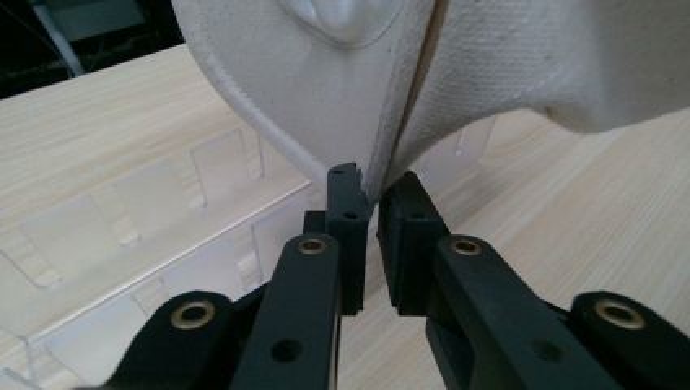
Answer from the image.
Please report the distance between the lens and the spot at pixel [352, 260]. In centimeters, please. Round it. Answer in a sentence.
The spot at pixel [352, 260] lies at roughly 8 centimeters from the camera.
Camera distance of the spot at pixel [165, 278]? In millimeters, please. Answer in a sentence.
Looking through the camera, the spot at pixel [165, 278] is about 132 millimeters away.
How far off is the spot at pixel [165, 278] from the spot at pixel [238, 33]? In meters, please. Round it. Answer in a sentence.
The spot at pixel [165, 278] lies at a distance from the spot at pixel [238, 33] of about 0.10 meters.
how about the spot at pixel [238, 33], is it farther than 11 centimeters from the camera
Yep.
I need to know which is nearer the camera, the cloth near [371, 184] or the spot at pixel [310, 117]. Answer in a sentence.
The nearer to the camera, of the cloth near [371, 184] and the spot at pixel [310, 117], is the cloth near [371, 184].
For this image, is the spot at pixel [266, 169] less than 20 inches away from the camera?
Yep.
